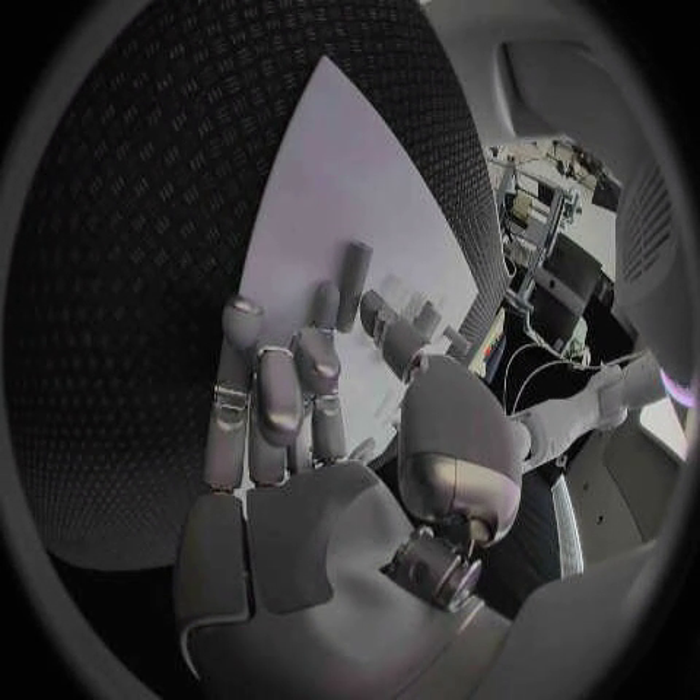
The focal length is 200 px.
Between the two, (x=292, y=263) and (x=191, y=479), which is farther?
(x=191, y=479)

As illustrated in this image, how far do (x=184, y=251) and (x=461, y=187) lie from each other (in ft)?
0.78

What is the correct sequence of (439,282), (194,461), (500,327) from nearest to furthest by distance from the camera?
1. (194,461)
2. (439,282)
3. (500,327)

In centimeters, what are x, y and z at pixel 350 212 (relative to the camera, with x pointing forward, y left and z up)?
(10.8, -0.4, 6.7)

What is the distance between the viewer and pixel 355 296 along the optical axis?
0.436ft

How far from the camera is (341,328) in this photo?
0.14 m

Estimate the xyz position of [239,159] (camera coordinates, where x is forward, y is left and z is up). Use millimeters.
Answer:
(64, 47, 68)

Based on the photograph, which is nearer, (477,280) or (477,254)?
(477,254)

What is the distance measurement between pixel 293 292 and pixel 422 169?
4.84 inches

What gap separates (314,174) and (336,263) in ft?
0.15

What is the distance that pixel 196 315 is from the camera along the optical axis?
0.09 metres

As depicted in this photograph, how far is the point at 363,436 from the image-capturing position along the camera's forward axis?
31.2 centimetres

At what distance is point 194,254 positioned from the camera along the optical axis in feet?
0.24

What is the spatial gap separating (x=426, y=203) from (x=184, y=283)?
0.18 metres

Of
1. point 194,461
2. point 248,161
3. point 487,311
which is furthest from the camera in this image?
point 487,311

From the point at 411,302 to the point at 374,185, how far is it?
0.11 metres

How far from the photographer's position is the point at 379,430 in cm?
34.8

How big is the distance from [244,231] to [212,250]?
1.7cm

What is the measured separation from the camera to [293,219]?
0.09m

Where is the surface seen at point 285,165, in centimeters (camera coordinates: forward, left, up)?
(7.5, 2.8, 6.9)

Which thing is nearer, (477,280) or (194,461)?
(194,461)

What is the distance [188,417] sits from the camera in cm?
11.0

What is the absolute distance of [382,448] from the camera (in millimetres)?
443
